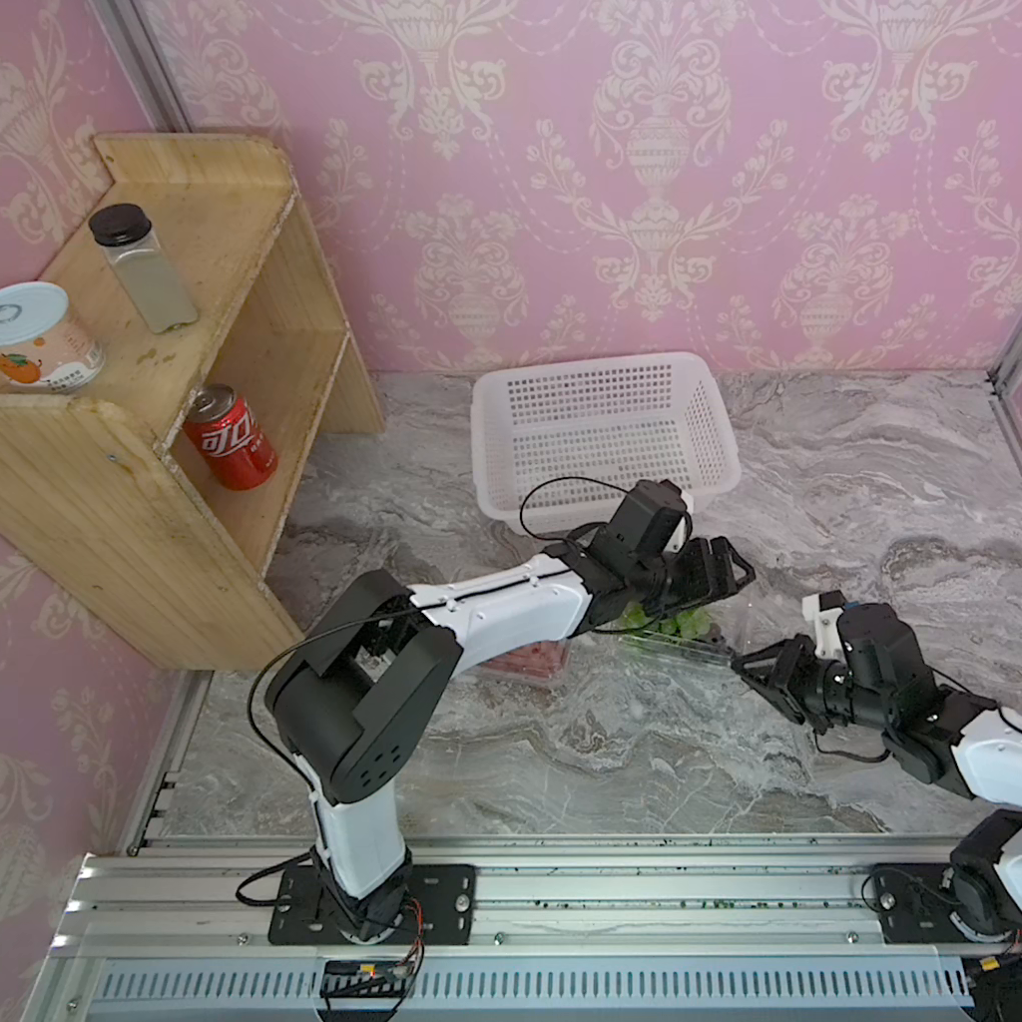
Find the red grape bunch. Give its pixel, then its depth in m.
(543, 658), 0.859 m
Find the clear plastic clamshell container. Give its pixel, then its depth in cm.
(538, 650), 86.5 cm
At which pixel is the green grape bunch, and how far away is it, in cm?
(691, 625), 89.4 cm
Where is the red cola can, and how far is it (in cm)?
(241, 455), 77.3 cm
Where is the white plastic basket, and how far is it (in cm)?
(551, 442), 113.7 cm
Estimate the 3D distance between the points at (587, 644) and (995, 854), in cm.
47.8
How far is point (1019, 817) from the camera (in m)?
0.672
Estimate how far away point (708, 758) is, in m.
0.846
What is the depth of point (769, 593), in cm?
98.1
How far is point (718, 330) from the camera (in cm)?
119.1
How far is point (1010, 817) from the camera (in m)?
0.679
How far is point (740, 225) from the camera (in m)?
1.038
